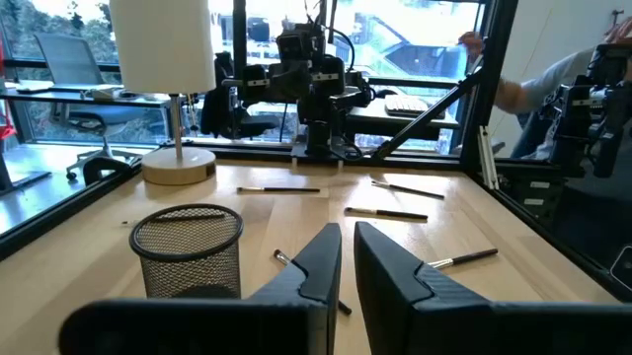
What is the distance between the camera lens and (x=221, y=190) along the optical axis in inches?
23.22

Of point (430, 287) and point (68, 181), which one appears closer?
point (430, 287)

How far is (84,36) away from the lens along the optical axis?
294.1cm

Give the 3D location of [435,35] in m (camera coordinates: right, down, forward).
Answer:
(1.120, -1.392, 3.050)

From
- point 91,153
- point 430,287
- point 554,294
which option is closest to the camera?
point 430,287

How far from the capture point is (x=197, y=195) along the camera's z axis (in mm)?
566

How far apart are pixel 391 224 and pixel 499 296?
182 millimetres

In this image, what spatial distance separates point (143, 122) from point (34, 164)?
1.064 m

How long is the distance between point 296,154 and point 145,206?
34.2 cm

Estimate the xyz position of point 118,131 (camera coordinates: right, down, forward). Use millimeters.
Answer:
(-1919, -475, 3051)

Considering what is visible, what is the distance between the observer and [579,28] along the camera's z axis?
157.8 centimetres

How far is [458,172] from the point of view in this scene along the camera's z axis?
75.4cm

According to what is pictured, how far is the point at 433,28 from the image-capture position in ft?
9.927

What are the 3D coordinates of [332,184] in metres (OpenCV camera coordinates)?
(0.027, 0.008, 0.642)

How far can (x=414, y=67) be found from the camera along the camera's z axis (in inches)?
124.88

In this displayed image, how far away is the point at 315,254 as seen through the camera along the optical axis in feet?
0.257

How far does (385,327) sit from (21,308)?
0.394 metres

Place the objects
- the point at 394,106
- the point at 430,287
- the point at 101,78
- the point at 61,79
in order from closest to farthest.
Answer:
1. the point at 430,287
2. the point at 394,106
3. the point at 61,79
4. the point at 101,78

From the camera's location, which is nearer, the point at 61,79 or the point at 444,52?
the point at 61,79

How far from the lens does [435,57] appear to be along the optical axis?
10.266ft

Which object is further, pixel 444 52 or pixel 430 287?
pixel 444 52

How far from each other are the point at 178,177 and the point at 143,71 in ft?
0.628

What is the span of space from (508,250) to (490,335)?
482 mm
